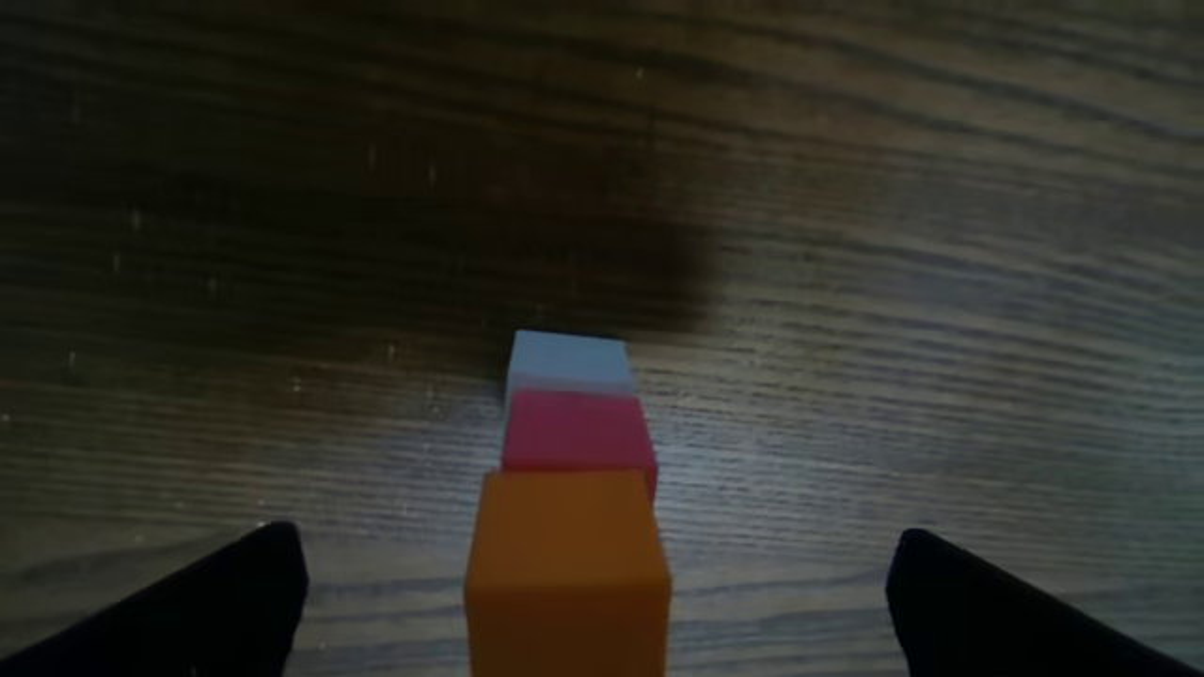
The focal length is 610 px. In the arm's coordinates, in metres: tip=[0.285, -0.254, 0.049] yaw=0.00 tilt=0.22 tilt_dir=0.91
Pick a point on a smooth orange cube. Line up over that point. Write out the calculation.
Smooth orange cube: pixel (567, 583)
Spot straight below the gripper: (590, 565)
Gap right in the picture ≈ -0.004 m
Gap up in the picture ≈ 0.009 m, after correcting for the viewing angle (in raw pixels, the point is below the landing spot)
Picture right, in the arm's axes = (cos(yaw), sin(yaw)) = (cos(0.00), sin(0.00)) = (1.000, 0.000)
Picture up, in the arm's axes = (-sin(yaw), cos(yaw)) = (0.000, 1.000)
Move = gap right × picture right + gap up × picture up = -0.004 × (1.000, 0.000) + 0.009 × (0.000, 1.000) = (-0.004, 0.009) m
New position = tip + move = (0.285, -0.254) + (-0.004, 0.009) = (0.281, -0.245) m
Distance to move = √((-0.004)² + 0.009²) = 0.010 m
Lined up to begin with (within 0.02 m)? 0.010 < 0.02, so yes
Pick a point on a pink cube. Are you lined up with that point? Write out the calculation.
Pink cube: pixel (574, 431)
Spot straight below the gripper: (590, 565)
Gap right in the picture ≈ -0.001 m
Gap up in the picture ≈ 0.014 m
Picture right, in the arm's axes = (cos(yaw), sin(yaw)) = (cos(0.00), sin(0.00)) = (1.000, 0.000)
Picture up, in the arm's axes = (-sin(yaw), cos(yaw)) = (0.000, 1.000)
Move = gap right × picture right + gap up × picture up = -0.001 × (1.000, 0.000) + 0.014 × (0.000, 1.000) = (-0.001, 0.014) m
New position = tip + move = (0.285, -0.254) + (-0.001, 0.014) = (0.284, -0.240) m
Distance to move = √((-0.001)² + 0.014²) = 0.014 m
Lined up (within 0.02 m)? 0.014 < 0.02, so yes
